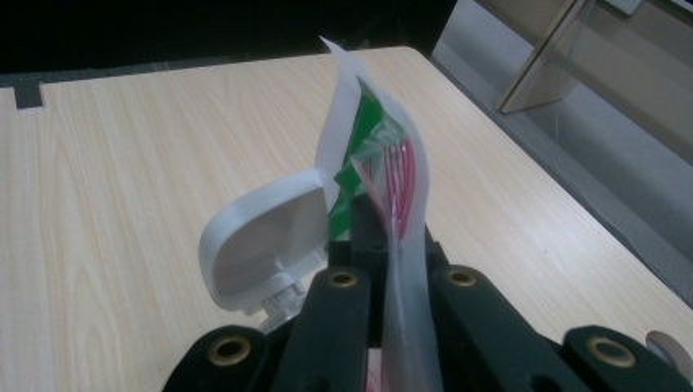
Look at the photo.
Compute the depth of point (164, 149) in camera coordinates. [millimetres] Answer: About 366mm
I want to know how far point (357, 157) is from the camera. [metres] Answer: About 0.114m
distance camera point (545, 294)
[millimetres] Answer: About 364mm
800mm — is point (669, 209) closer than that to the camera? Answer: No
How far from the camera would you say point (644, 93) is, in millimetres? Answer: About 1331mm
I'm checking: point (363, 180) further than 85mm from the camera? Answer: Yes
